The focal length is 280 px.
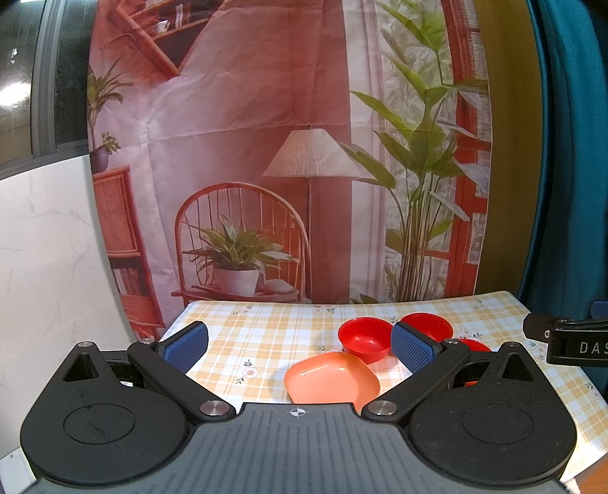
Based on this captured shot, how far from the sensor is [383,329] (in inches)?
22.10

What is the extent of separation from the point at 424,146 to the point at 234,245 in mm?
584

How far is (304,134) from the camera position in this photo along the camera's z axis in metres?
0.660

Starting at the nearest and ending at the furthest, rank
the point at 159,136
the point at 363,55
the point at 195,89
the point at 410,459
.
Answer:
1. the point at 410,459
2. the point at 363,55
3. the point at 195,89
4. the point at 159,136

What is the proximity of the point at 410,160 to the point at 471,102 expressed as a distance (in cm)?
24.9

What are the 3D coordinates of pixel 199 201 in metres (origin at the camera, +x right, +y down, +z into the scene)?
(-0.279, -0.159, 0.763)

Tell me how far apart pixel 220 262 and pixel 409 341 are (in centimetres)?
76.4

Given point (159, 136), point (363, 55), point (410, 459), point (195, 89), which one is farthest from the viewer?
point (159, 136)

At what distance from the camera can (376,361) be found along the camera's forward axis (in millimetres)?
516

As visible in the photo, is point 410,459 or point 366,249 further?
point 366,249

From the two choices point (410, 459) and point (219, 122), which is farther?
point (219, 122)

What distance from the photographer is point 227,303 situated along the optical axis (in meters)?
0.769

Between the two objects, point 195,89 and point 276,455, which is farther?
point 195,89

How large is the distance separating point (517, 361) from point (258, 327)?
24.44 inches

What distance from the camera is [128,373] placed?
0.278 feet

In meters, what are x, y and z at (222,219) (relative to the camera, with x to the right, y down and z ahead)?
(-0.213, -0.108, 0.775)

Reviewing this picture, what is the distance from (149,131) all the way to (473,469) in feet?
2.991

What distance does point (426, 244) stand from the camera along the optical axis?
0.723 m

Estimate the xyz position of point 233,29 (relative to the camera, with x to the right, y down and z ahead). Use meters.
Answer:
(-0.171, -0.607, 0.562)

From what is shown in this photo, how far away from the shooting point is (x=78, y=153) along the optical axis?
0.822 m

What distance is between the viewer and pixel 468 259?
0.718m

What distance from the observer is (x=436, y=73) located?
0.546 meters

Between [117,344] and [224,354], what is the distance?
0.851 meters
